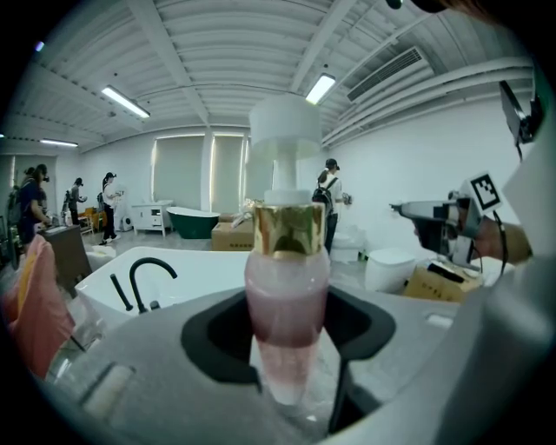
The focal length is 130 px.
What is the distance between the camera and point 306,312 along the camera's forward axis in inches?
2.98

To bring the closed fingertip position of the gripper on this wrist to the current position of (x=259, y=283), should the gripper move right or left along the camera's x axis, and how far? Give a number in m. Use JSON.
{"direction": "left", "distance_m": 0.023}

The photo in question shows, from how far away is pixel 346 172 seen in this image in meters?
2.93

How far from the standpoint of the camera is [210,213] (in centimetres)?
285.2

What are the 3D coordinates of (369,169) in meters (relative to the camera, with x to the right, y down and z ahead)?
(1.715, -1.008, 2.237)

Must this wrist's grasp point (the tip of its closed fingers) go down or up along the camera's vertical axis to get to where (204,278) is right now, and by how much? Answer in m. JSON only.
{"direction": "down", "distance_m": 0.321}

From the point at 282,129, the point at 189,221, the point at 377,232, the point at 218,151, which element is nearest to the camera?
the point at 282,129

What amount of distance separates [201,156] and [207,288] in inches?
134.67

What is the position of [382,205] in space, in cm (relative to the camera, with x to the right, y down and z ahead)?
(175.8, -25.2, 199.2)

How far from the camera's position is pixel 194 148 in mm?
2758

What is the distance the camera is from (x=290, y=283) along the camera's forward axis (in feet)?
0.24

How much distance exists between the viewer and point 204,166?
9.514 ft

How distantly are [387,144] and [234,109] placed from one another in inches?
126.38

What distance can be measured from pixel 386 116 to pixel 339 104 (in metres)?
0.91

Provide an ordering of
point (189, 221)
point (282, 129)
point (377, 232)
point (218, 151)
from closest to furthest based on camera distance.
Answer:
point (282, 129)
point (377, 232)
point (189, 221)
point (218, 151)

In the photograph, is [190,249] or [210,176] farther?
[210,176]

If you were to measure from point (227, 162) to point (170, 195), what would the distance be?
5.783ft

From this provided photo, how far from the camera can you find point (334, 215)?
167.7 cm

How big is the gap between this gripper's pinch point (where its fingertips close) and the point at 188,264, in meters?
1.04

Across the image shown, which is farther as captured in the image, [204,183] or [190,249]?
[204,183]

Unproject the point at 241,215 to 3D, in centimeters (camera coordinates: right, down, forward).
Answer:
(-69.2, -6.5, 215.9)

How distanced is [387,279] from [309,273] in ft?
6.08

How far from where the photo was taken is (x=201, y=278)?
28.22 inches

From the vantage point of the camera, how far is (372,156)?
2.15m

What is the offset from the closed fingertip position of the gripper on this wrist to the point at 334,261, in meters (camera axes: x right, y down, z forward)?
(0.911, 0.680, 2.074)

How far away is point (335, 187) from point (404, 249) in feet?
4.56
